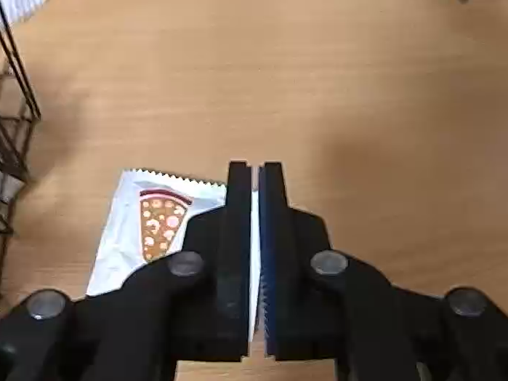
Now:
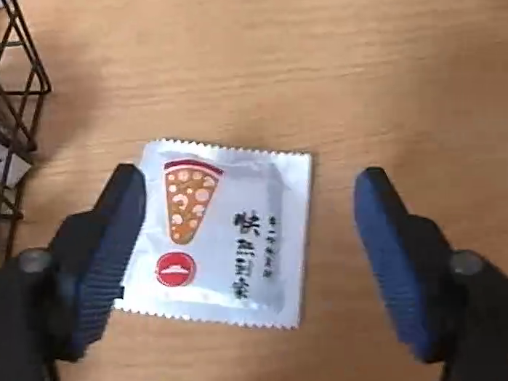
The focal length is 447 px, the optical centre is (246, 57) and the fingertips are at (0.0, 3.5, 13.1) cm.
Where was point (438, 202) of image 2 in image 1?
[394, 237]
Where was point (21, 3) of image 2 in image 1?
[15, 38]
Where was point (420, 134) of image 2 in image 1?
[380, 174]
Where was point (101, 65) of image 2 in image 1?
[85, 97]
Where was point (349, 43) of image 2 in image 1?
[316, 83]
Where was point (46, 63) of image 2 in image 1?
[36, 94]
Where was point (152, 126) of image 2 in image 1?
[130, 157]
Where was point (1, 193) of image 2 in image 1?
out of view
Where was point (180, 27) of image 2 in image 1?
[160, 63]
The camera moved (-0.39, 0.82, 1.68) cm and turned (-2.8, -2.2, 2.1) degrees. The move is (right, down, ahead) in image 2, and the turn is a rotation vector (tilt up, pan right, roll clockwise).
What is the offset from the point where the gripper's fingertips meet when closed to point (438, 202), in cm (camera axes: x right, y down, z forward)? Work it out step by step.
Match in image 1: (394, 237)
Lens distortion: too large to triangulate
Estimated depth ≈ 14.4 cm
Right of the camera ≈ 6.9 cm
Down from the camera ≈ 5.2 cm
Offset = (right, down, depth) − fingertips = (6.9, 5.2, 14.4) − (0.0, 3.5, 13.1) = (6.9, 1.7, 1.3) cm
Is that point where the fingertips would close? no
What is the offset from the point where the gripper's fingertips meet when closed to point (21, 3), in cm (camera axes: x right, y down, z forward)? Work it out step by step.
Match in image 1: (15, 38)
Lens distortion: too large to triangulate
Estimated depth ≈ 22.0 cm
Right of the camera ≈ -12.2 cm
Down from the camera ≈ -3.0 cm
Offset = (right, down, depth) − fingertips = (-12.2, -3.0, 22.0) − (0.0, 3.5, 13.1) = (-12.2, -6.5, 8.9) cm
Is that point where the fingertips would close? no
